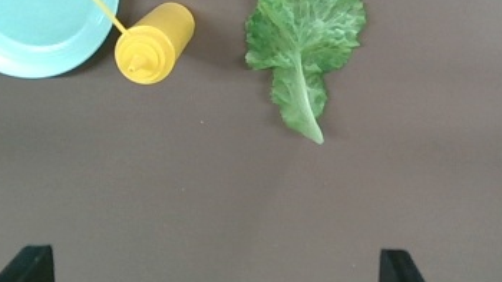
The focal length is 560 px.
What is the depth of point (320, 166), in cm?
60.0
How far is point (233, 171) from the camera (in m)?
0.607
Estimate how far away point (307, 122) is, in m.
0.554
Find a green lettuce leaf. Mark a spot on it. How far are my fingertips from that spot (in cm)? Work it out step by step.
Where the fingertips would meet: at (222, 262), depth ~ 16.4 cm
Green lettuce leaf: at (307, 19), depth ~ 54.7 cm
Ahead = object depth - fingertip depth = 54.7 - 16.4 = 38.3 cm
Right of the fingertips ~ 5.9 cm
Down from the fingertips ~ -10.1 cm
Straight-line distance = sqrt(ahead**2 + right**2 + down**2) = sqrt(38.3**2 + 5.9**2 + (-10.1)**2) = 40.0 cm
